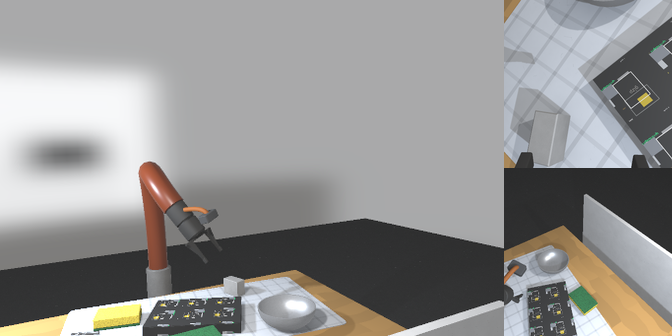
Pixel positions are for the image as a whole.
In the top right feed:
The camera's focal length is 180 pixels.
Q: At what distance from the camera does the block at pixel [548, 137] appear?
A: It's about 21.4 centimetres away.
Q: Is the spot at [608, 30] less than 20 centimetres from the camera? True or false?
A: false
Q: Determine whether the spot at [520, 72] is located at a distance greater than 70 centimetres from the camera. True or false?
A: false
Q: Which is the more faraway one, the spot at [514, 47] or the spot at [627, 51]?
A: The spot at [514, 47].
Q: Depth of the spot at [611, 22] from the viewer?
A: 27.9 centimetres, roughly.
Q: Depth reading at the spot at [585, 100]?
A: Roughly 26.2 centimetres from the viewpoint.
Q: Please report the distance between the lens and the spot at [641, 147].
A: The spot at [641, 147] sits about 23.0 centimetres away.
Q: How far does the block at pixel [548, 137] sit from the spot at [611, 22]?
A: About 19.1 centimetres.
